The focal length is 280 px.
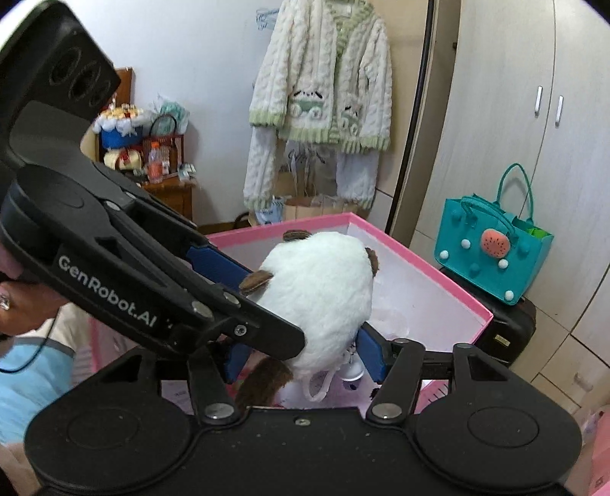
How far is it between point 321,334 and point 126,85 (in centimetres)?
150.1

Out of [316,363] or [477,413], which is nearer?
[477,413]

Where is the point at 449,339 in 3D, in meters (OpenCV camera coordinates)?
(0.148, 0.074, 0.251)

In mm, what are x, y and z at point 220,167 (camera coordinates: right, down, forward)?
(-454, -548, 1477)

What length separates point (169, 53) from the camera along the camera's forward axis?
38.84 inches

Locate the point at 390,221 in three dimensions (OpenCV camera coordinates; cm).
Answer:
(27.2, -13.7, 84.3)

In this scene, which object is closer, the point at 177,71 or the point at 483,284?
the point at 483,284

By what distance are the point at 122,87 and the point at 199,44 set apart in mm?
435

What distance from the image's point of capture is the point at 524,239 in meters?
0.539

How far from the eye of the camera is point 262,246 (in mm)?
285

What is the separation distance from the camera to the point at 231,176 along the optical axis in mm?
1542

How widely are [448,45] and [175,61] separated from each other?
4.059ft

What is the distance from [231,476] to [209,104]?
1.559 meters

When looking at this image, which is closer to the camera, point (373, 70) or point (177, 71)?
point (373, 70)

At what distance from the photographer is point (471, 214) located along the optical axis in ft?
2.034

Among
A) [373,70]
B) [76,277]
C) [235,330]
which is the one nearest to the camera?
[76,277]

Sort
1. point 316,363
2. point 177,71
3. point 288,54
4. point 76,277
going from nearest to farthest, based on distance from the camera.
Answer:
point 76,277, point 316,363, point 288,54, point 177,71

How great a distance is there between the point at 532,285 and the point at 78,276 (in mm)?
1002

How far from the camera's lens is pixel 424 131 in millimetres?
967

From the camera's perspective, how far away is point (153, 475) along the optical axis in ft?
0.110

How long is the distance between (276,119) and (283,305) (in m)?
0.890

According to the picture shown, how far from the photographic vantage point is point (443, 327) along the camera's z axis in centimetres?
25.7

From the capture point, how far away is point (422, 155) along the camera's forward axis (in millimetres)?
1011
